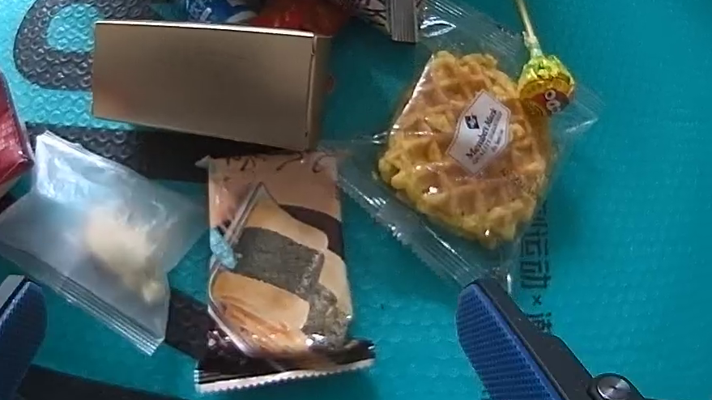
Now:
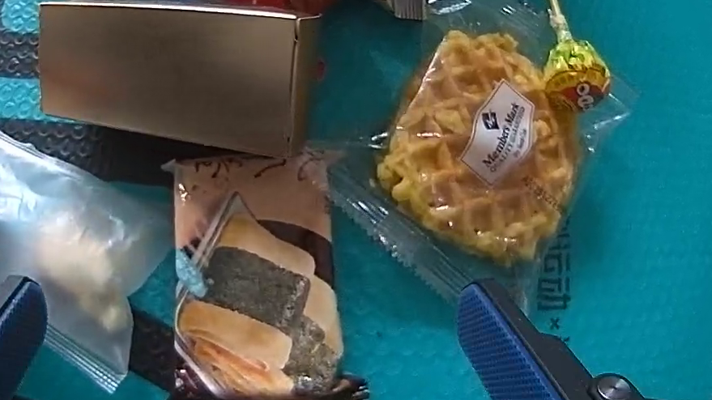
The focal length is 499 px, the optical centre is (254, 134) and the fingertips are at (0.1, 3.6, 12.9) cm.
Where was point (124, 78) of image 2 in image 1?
[167, 86]
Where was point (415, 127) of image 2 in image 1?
[410, 128]
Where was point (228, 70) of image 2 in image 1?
[256, 80]
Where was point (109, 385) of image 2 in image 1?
[148, 348]
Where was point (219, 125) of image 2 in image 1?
[248, 125]
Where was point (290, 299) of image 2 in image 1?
[307, 270]
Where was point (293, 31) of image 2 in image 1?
[311, 47]
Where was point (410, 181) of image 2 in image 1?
[406, 172]
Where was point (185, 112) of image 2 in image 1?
[220, 114]
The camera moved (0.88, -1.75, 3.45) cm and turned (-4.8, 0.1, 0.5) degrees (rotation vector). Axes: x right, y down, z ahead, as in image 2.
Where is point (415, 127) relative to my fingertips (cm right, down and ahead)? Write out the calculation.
Same point in image 1: (410, 128)
Lens distortion: small
Corrected for the turn = (410, 128) rotated by (4.8, -0.1, -0.5) degrees = (410, 85)
Parallax in y = 85 - 127 = -42 px
Pixels from centre = 85 - 134 = -49 px
Depth = (focal length · move down - pixels from centre · move ahead) / parallax = (499 · (-1.75) - (-49) · 3.45) / (-42) = (-873.25 - (-169.05)) / (-42) = -704.2 / (-42) = 16.8 cm
Right of the camera ≈ 5.7 cm
Down from the camera ≈ -0.3 cm
Offset = (right, down, depth) - fingertips = (5.7, -0.3, 16.8) - (0.1, 3.6, 12.9) = (5.6, -3.9, 3.9) cm
Between the fingers? no
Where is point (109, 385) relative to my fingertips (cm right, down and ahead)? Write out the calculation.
Same point in image 1: (148, 348)
Lens distortion: too large to triangulate
Depth by eye ≈ 14.9 cm
Right of the camera ≈ -4.9 cm
Down from the camera ≈ 8.5 cm
Offset = (right, down, depth) - fingertips = (-4.9, 8.5, 14.9) - (0.1, 3.6, 12.9) = (-5.0, 4.9, 2.0) cm
Between the fingers? no
